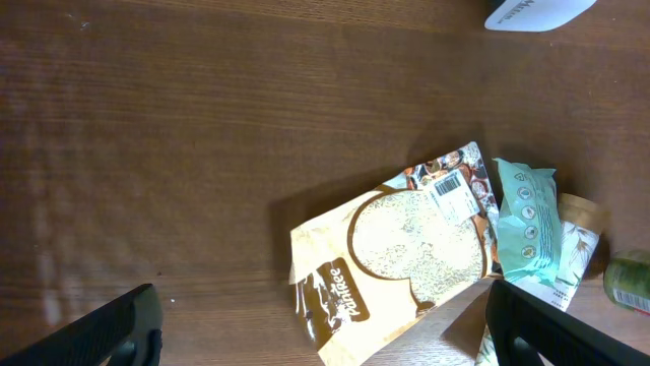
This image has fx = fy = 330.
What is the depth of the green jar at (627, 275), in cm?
37.0
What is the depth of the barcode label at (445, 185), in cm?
31.7
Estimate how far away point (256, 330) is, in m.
0.326
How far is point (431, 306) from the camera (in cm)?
32.6
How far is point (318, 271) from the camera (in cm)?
30.6
